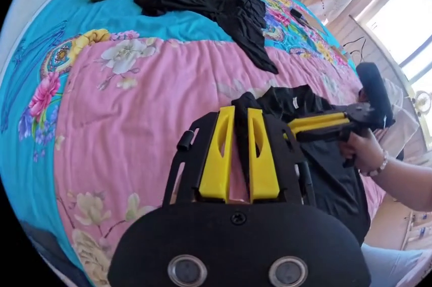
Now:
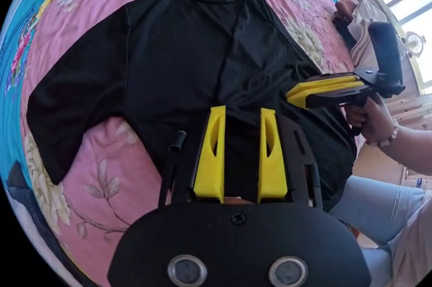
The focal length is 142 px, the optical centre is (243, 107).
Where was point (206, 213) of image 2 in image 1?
on the gripper
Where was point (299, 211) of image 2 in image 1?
on the gripper
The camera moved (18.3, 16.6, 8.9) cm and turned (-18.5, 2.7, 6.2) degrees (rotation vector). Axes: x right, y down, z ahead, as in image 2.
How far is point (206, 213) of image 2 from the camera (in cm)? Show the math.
Match in image 1: it moves with the camera, so can't triangulate
Estimated depth ≈ 4.6 cm
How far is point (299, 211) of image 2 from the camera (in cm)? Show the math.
Match in image 1: it moves with the camera, so can't triangulate
Estimated depth ≈ 4.6 cm
